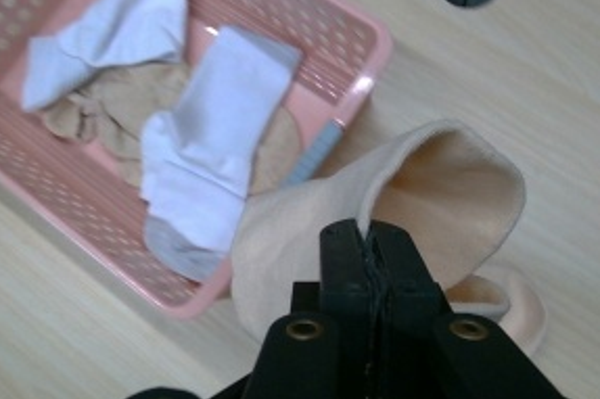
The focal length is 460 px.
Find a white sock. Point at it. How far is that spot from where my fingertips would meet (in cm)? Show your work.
Where the fingertips would meet: at (357, 256), depth ≈ 11.2 cm
White sock: at (128, 30), depth ≈ 34.8 cm
Ahead = object depth - fingertip depth = 34.8 - 11.2 = 23.6 cm
Right of the fingertips ≈ -15.7 cm
Down from the fingertips ≈ -16.0 cm
Total distance = √(ahead² + right² + down²) = √(23.6² + (-15.7)² + (-16.0)²) = 32.5 cm
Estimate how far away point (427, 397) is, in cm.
7.8
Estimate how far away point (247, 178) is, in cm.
33.1
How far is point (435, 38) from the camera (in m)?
0.348
